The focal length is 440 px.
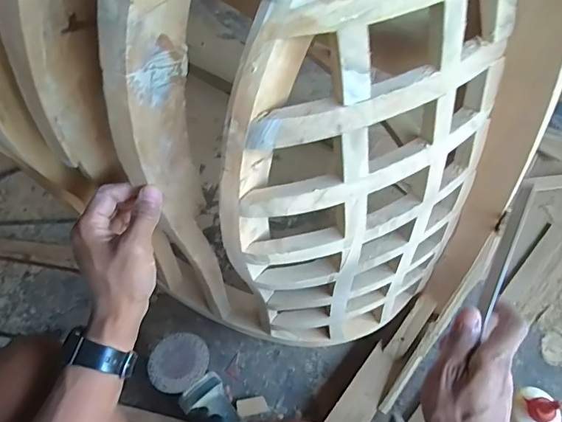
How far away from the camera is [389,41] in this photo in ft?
1.53

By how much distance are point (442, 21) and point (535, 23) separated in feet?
0.31

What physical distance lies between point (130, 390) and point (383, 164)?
619 millimetres

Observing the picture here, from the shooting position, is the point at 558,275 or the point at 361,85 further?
the point at 558,275

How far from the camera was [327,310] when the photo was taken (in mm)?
605

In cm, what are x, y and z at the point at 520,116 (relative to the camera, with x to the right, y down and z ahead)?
(22.9, -9.0, 42.3)

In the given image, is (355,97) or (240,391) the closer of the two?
(355,97)

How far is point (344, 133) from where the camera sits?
34.7 centimetres

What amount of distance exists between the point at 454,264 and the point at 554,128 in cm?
66.7

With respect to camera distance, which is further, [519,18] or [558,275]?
[558,275]

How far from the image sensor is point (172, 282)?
0.66 m

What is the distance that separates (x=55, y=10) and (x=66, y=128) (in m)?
0.10

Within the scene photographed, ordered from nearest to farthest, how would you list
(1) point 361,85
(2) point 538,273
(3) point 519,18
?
(1) point 361,85 → (3) point 519,18 → (2) point 538,273

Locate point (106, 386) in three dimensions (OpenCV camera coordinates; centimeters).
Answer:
(-14.4, 14.5, 36.5)

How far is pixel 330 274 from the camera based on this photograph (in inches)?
19.59

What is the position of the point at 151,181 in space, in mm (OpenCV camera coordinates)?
(-115, -27, 392)

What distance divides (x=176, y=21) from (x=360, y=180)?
193 millimetres

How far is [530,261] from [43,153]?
0.89m

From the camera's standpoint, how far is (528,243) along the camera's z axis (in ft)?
3.01

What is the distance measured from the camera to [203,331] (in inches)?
32.43

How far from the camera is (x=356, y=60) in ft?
1.03

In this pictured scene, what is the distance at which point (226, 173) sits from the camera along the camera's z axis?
359 millimetres

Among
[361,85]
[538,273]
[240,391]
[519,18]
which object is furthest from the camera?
[538,273]
